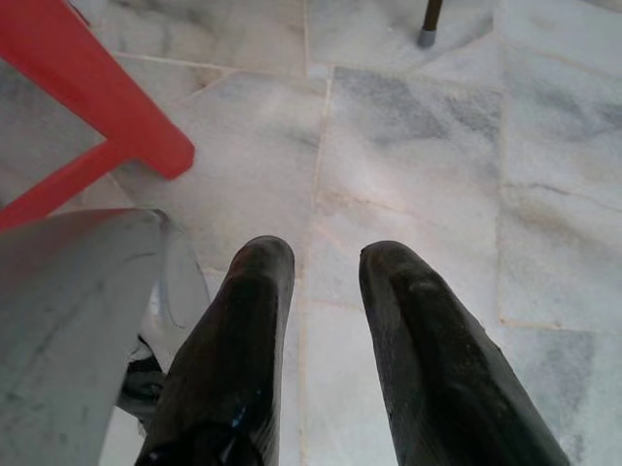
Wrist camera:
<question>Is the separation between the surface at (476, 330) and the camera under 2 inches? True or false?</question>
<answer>false</answer>
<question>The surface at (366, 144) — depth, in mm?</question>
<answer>595 millimeters</answer>
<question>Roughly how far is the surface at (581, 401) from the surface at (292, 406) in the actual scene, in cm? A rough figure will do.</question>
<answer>39 centimeters</answer>
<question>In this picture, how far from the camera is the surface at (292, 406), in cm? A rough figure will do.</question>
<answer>52 centimeters</answer>
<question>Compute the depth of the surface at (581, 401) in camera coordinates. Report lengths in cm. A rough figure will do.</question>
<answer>53 centimeters</answer>
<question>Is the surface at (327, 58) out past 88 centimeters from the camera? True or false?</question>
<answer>false</answer>
